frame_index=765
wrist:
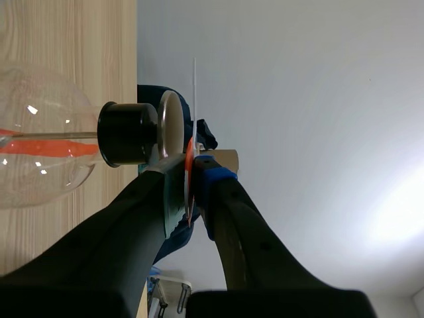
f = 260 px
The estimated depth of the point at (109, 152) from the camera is 0.144 m.
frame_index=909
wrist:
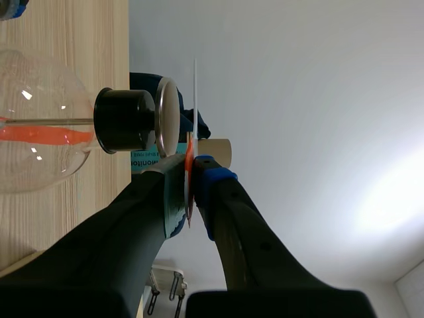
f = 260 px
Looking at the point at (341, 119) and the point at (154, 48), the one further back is the point at (341, 119).
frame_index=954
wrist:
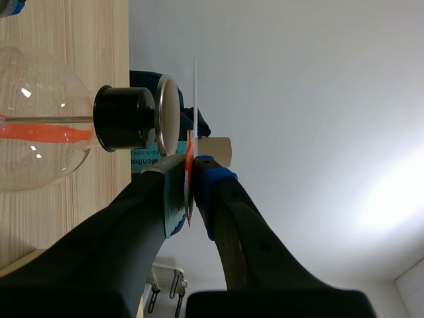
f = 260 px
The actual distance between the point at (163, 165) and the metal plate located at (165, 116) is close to 0.041 m.
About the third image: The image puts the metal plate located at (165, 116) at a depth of 0.143 m.
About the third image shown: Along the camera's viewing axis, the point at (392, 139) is 1.148 m out.
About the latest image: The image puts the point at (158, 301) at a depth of 2.361 m.
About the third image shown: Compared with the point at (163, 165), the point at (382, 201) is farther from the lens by 1.365 m.
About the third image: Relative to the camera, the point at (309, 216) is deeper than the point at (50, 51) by 1.342 m.
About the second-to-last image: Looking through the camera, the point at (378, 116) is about 1.061 m away.
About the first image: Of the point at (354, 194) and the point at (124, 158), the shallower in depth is the point at (124, 158).
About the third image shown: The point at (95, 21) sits 0.375 m from the camera.
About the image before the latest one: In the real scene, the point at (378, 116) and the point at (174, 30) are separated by 0.870 m, point to point.
